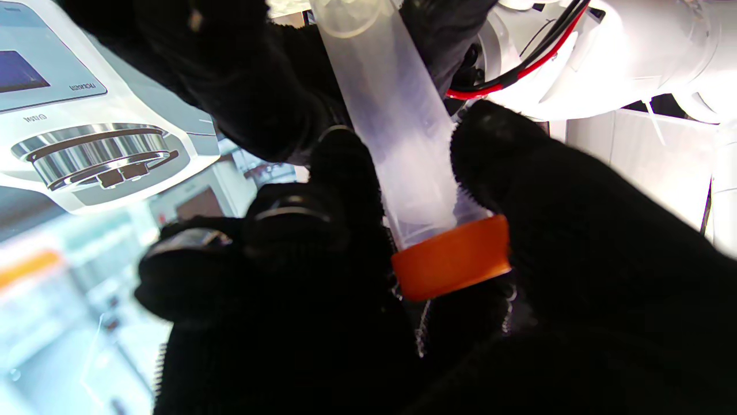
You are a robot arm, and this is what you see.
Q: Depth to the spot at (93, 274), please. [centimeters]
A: It's about 57.3 cm away.
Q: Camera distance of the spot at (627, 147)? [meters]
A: The camera is 2.837 m from the spot at (627, 147).
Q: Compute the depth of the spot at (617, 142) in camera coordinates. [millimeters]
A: Its depth is about 2914 mm.
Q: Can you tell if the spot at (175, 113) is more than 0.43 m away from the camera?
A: yes
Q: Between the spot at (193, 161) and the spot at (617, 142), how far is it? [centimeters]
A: Somewhere around 352.0 cm.
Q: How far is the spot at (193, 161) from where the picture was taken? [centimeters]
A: Depth: 89.1 cm.
